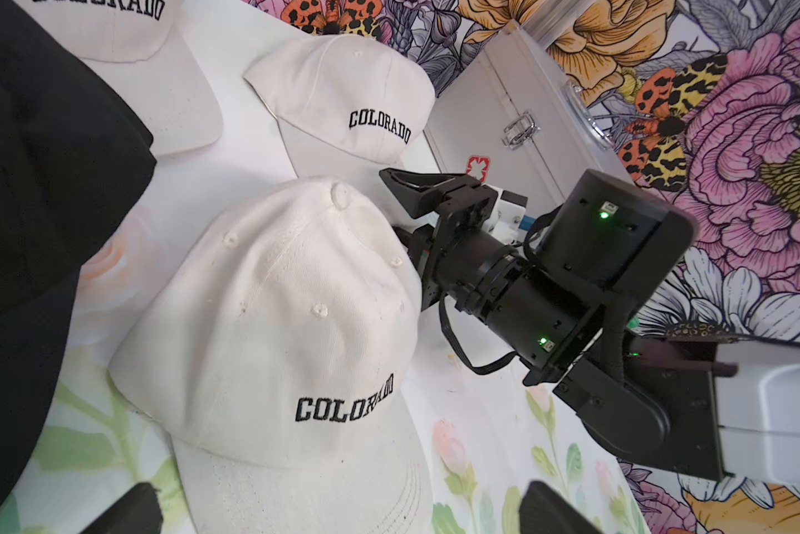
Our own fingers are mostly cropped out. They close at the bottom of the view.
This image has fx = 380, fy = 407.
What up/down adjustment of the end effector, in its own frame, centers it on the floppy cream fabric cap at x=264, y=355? 28 mm down.
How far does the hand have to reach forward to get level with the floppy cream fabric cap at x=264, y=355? 99 mm.
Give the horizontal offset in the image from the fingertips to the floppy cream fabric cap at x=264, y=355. 42 mm left.
